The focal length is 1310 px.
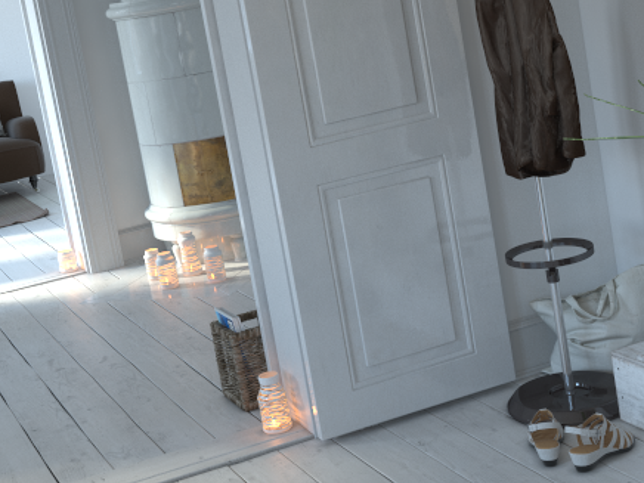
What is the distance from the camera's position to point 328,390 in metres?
3.91

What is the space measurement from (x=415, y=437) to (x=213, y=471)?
599 mm

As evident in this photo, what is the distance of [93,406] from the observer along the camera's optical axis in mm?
4625

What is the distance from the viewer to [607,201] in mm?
4306

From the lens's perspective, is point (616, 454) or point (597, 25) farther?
point (597, 25)

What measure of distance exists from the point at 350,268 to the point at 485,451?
0.64 m

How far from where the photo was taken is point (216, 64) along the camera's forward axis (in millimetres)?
4001

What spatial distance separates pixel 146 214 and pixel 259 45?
3008 mm

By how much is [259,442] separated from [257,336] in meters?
0.42

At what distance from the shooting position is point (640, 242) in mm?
4203

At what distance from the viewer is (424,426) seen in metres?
3.97

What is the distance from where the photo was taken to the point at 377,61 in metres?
3.82

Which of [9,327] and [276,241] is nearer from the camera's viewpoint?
[276,241]

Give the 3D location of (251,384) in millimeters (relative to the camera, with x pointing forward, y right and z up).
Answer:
(4336, -232, -467)

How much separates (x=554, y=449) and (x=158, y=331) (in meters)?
2.32

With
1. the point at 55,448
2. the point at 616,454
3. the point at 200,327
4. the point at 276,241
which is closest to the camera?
the point at 616,454

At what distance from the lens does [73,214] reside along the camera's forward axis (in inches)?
266

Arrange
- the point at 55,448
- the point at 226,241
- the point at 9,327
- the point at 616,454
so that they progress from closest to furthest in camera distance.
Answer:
the point at 616,454 → the point at 55,448 → the point at 9,327 → the point at 226,241

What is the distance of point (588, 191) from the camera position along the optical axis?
14.0 feet

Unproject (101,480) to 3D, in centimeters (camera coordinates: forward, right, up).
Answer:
(392, -66, -71)

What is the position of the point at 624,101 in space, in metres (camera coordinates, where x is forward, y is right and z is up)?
(4.08, 0.93, 0.44)

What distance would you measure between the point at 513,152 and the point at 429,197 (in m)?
0.34

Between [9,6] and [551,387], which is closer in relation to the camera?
[551,387]
